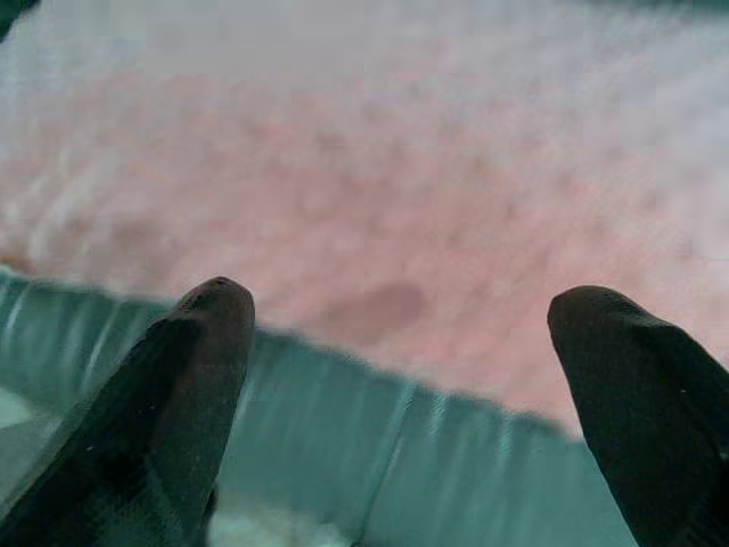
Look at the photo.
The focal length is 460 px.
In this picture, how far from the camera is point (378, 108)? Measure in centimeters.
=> It's 31.3 centimeters away.
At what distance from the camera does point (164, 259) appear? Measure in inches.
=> It's roughly 11.0 inches from the lens.
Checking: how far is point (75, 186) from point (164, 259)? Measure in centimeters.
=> Around 8.7 centimeters, point to point.
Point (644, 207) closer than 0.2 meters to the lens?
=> No.
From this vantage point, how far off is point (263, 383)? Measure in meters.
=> It's about 0.258 meters away.
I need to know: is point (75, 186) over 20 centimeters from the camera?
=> Yes.
